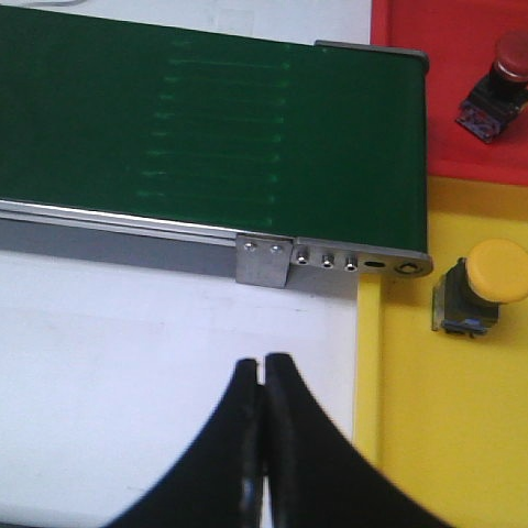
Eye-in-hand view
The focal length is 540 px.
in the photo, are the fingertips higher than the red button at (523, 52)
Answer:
No
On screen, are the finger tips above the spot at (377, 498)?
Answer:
Yes
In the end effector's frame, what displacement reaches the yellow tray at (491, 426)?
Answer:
0.137 meters right, 0.145 meters down, 0.177 meters forward
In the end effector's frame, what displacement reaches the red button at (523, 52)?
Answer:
0.172 meters right, 0.067 meters up, 0.294 meters forward
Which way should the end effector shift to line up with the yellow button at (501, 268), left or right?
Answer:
Right
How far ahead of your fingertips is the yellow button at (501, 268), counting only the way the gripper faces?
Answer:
0.179 meters
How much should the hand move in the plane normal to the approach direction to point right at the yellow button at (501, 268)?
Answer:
0.128 meters right, 0.043 meters down
